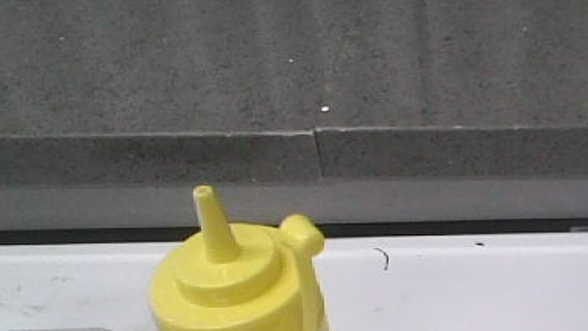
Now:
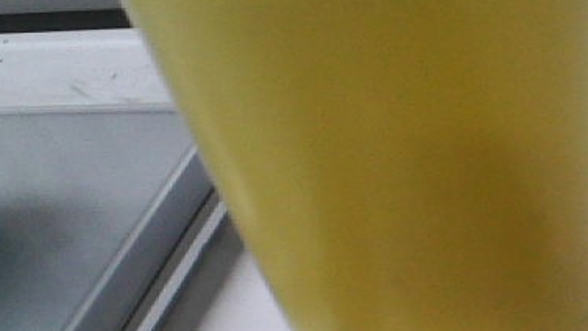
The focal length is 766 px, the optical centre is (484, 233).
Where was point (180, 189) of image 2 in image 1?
out of view
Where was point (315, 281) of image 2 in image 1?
out of view
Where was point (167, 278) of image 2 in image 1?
out of view
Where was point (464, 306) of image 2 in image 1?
out of view
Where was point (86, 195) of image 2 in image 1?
out of view
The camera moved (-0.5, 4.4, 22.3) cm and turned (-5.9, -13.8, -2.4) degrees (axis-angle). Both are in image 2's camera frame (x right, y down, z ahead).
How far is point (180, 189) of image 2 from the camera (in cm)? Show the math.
In image 1: out of view, so can't triangulate
Depth by eye ≈ 24.0 cm
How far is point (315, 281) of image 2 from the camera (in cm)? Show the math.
In image 1: out of view, so can't triangulate
Depth by eye ≈ 11.1 cm
